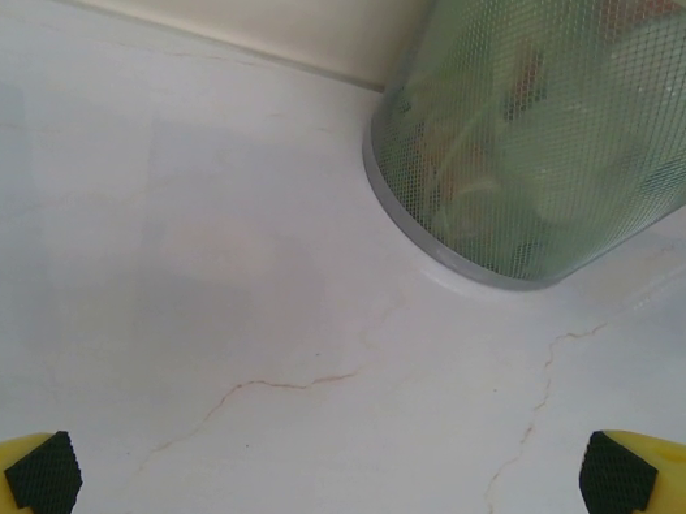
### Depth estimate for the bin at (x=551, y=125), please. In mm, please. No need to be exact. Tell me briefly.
Estimated at 277 mm.

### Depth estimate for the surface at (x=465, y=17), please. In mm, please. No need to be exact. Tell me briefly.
Estimated at 305 mm.

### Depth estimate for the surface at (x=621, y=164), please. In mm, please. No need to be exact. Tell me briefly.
Estimated at 279 mm.

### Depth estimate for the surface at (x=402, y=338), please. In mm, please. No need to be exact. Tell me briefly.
Estimated at 330 mm.

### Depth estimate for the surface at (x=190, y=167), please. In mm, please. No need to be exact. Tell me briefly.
Estimated at 344 mm.

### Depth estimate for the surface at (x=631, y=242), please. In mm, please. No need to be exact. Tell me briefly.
Estimated at 494 mm.

